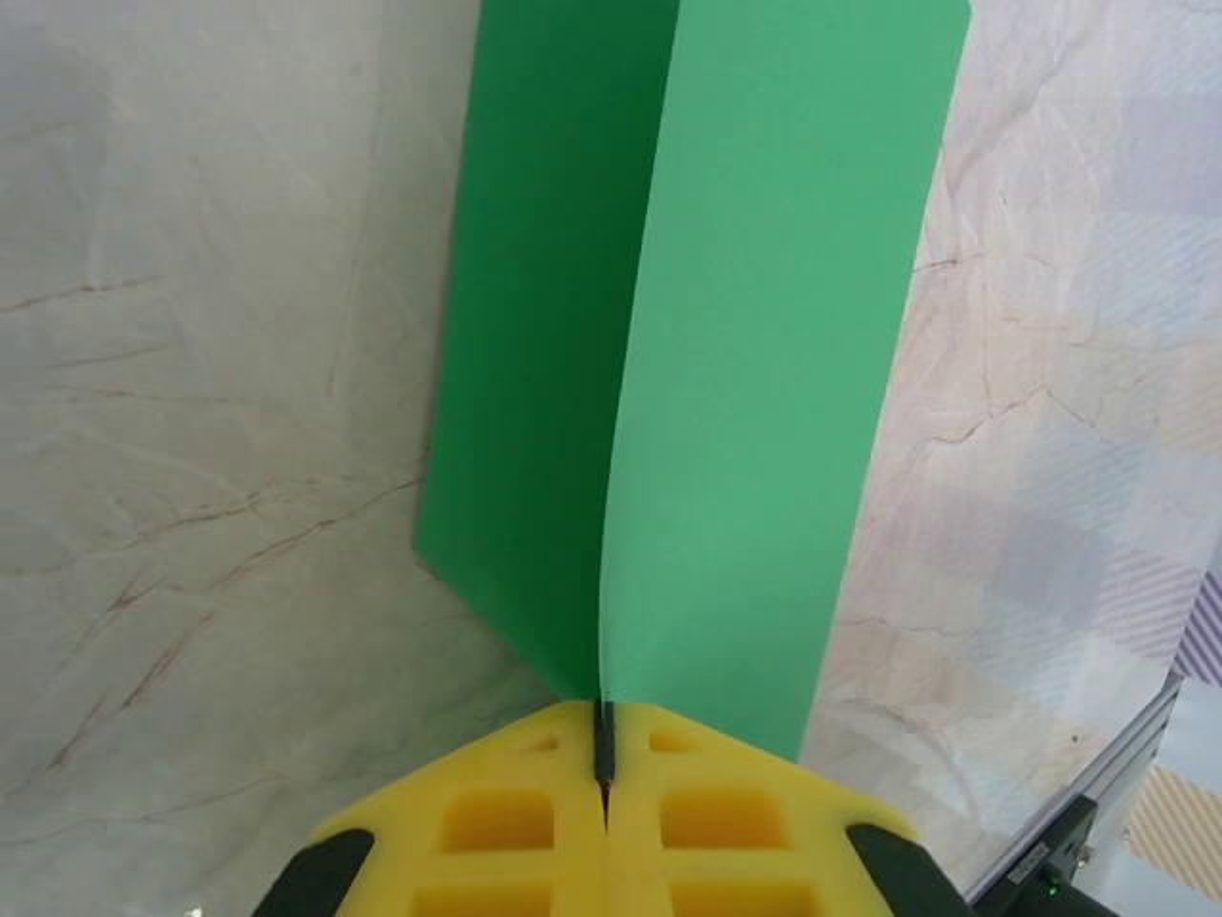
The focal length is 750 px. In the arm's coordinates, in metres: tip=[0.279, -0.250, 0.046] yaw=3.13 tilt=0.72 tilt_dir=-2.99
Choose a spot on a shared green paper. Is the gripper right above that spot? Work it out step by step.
Shared green paper: at (642, 491)
Where the gripper would land: (477, 644)
Gap right in the image ≈ 0.007 m
Gap up in the image ≈ 0.032 m
Image right, in the arm's axes = (cos(yaw), sin(yaw)) = (cos(3.13), sin(3.13)) = (-1.000, 0.012)
Image up, in the arm's axes = (-sin(yaw), cos(yaw)) = (-0.012, -1.000)
Move = gap right × image right + gap up × image up = 0.007 × (-1.000, 0.012) + 0.032 × (-0.012, -1.000) = (-0.007, -0.032) m
Goal = tip + move = (0.279, -0.250) + (-0.007, -0.032) = (0.272, -0.282) m
Length of the move = √((-0.007)² + (-0.032)²) = 0.033 m
Lined up (within 0.02 m)? 0.033 ≥ 0.02, so no
